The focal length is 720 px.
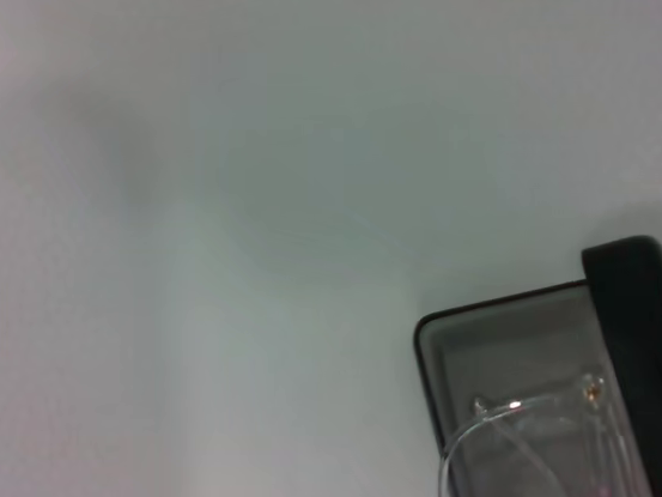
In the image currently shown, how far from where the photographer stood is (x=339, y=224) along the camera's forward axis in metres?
0.249

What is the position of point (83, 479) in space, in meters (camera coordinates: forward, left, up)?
(0.240, 0.081, -0.076)

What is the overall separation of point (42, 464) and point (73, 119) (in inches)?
4.69

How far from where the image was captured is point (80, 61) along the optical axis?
0.269m

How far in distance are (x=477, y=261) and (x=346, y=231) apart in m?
0.045

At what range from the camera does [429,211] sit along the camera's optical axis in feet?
0.811

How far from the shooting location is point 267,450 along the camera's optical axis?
0.778 feet

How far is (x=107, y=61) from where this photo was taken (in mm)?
268

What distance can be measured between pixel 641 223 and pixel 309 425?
5.07 inches

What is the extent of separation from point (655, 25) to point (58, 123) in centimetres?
21.3

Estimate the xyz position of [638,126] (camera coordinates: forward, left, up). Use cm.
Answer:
(24.6, -10.5, 4.1)

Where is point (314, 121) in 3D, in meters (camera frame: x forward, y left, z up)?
(0.257, 0.006, 0.045)

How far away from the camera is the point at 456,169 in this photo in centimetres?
25.0

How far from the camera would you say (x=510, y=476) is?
0.216m

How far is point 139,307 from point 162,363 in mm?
21

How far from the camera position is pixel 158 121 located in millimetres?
262

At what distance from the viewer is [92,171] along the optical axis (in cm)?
26.0

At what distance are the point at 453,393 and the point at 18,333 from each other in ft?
0.483
